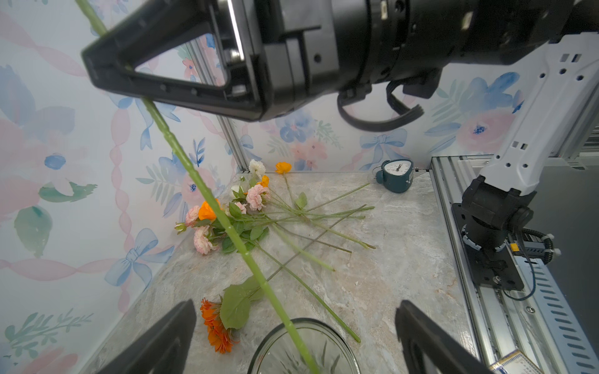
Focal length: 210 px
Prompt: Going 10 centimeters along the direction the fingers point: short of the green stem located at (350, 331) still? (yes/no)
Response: yes

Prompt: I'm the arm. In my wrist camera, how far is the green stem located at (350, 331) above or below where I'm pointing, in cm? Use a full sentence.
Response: The up/down move of the end effector in its own frame that lines it up with the green stem located at (350, 331) is 28.9 centimeters down.

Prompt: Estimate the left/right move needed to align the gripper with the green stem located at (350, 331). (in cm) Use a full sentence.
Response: Laterally, the green stem located at (350, 331) lies away from the gripper tips by 9.8 centimeters right.

